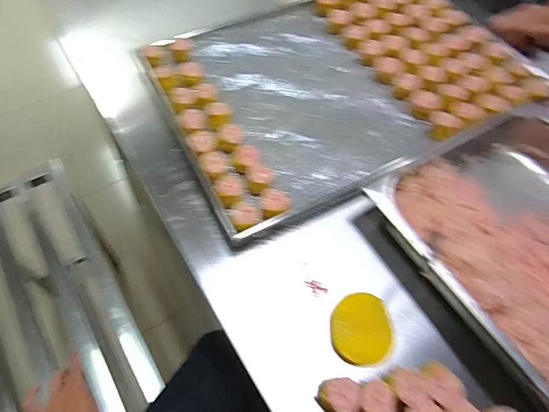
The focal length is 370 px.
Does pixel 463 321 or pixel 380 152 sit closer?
pixel 463 321

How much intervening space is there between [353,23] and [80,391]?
0.815 m

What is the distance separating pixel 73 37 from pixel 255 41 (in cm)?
185.0

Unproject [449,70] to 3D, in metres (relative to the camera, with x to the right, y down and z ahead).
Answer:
(0.304, -0.243, 0.702)

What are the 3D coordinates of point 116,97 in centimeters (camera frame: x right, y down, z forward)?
(-96.1, -66.4, 209.8)

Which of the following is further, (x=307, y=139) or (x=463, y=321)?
(x=307, y=139)

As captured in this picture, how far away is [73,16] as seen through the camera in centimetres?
196.0

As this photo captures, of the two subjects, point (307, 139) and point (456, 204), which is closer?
point (456, 204)

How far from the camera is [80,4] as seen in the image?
1.965 meters

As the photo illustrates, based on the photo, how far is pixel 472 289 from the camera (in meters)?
0.480

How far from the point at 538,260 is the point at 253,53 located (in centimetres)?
54.8

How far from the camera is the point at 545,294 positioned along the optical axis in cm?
51.4

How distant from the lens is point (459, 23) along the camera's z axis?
2.471 feet

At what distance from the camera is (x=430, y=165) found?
0.564m

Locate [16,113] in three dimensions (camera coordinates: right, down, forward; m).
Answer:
(-1.360, -0.489, 1.745)

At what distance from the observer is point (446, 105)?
25.80 inches

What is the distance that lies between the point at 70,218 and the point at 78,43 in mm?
1786

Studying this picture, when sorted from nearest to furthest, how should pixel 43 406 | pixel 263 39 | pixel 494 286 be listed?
pixel 494 286
pixel 43 406
pixel 263 39

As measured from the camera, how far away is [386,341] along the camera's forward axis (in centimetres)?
46.5

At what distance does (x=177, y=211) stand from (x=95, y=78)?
1.930 meters

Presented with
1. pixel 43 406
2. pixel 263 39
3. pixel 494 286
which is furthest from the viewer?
pixel 263 39

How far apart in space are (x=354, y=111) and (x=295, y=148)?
0.136 metres

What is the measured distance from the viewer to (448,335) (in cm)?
55.7
